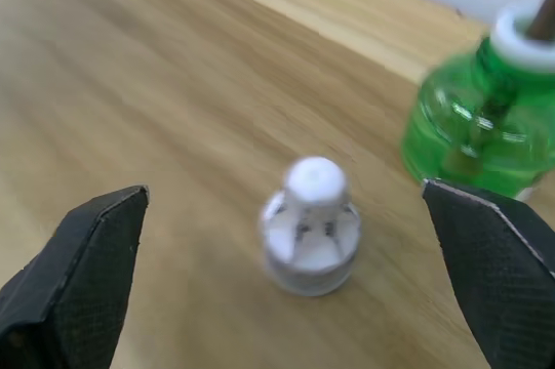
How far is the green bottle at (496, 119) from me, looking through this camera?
I'd estimate 11 cm.
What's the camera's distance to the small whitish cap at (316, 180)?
Around 10 cm.
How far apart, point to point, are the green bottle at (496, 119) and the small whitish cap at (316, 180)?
Approximately 6 cm.
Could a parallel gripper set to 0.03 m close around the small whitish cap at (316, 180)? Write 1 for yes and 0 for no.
1
